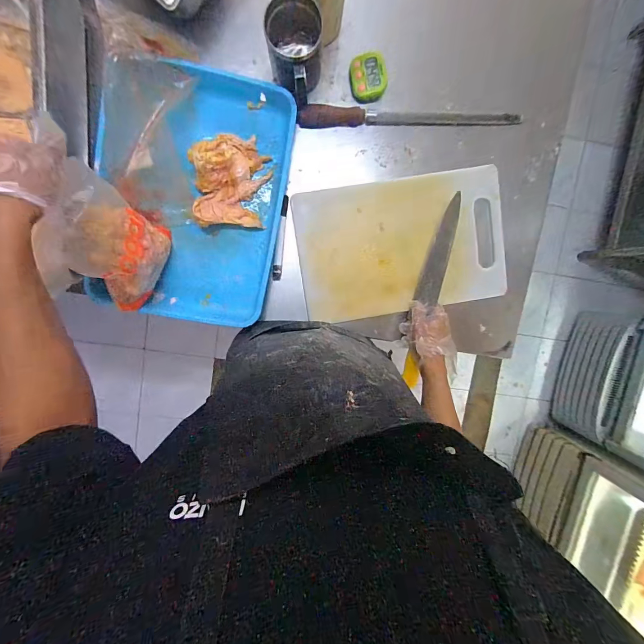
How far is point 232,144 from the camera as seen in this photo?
56.2 cm

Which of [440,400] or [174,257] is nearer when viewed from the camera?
[440,400]

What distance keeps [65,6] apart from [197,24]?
19.7 centimetres

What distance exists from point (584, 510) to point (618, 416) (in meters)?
0.395

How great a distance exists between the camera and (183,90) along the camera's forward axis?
538 millimetres

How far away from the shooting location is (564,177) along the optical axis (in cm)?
142.6

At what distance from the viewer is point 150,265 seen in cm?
52.3

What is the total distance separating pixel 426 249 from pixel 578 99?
4.979 feet

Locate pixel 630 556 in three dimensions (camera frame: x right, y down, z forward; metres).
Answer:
(1.102, 0.838, 1.172)

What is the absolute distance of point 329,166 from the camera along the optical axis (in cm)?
60.8

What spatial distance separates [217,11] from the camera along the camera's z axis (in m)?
0.589

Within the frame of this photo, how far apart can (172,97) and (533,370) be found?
1.702m

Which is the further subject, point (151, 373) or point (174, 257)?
point (151, 373)

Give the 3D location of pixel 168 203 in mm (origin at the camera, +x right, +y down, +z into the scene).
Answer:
(-275, -212, 587)

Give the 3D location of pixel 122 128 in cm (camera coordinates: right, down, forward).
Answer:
(-32.1, -31.1, 52.8)

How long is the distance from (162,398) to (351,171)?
130.8 cm

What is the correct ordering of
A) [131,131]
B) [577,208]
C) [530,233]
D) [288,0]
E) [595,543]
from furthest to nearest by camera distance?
[577,208] → [595,543] → [530,233] → [131,131] → [288,0]

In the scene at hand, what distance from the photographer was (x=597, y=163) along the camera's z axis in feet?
4.503

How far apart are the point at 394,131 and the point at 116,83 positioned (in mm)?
464

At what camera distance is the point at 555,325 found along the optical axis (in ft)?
4.969

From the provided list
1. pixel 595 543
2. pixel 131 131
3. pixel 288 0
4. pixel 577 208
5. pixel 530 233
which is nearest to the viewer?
pixel 288 0

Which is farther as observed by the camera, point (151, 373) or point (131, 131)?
point (151, 373)

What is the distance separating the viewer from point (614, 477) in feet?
3.982
